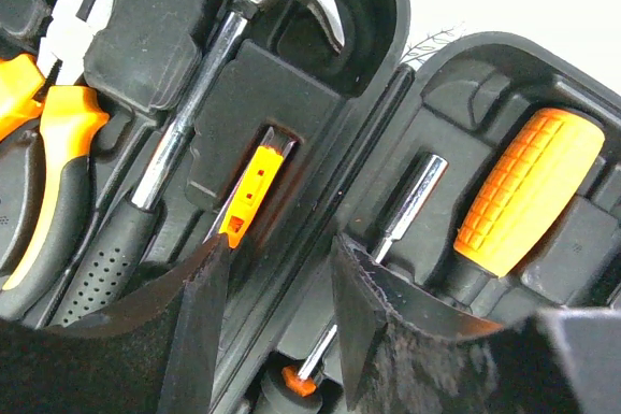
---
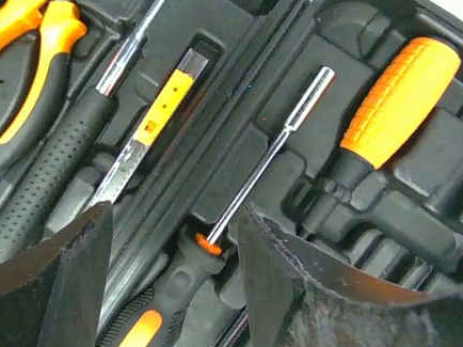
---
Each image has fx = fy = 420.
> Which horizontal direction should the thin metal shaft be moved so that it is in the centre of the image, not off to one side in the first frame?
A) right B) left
B
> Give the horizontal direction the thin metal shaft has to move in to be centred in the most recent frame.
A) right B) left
B
